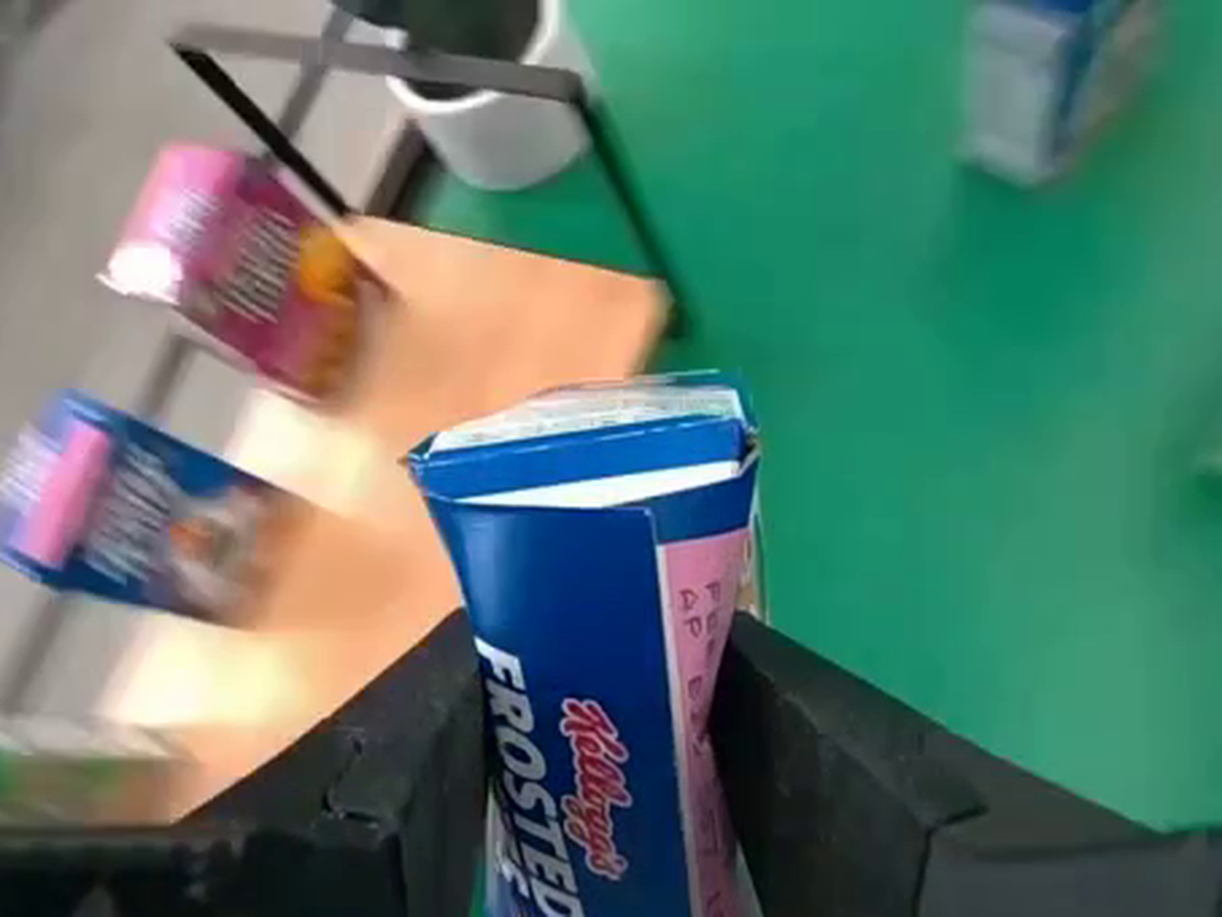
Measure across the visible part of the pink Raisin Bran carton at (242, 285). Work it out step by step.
Real size ~ 7.2 cm
Edge pixels: (211, 339), (293, 197)
Size in pixels = sqrt((293 - 211)**2 + (339 - 197)**2) = 164 px
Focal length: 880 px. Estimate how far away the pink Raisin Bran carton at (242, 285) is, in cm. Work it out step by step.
Distance = focal length * real size / size in pixels = 880 * 7.2 / 164 = 38.6 cm
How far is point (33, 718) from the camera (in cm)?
37.6
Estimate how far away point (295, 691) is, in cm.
40.9
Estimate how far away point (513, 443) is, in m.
0.086
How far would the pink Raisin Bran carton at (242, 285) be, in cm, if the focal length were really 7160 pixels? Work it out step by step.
Distance = focal length * real size / size in pixels = 7160 * 7.2 / 164 = 314.3 cm
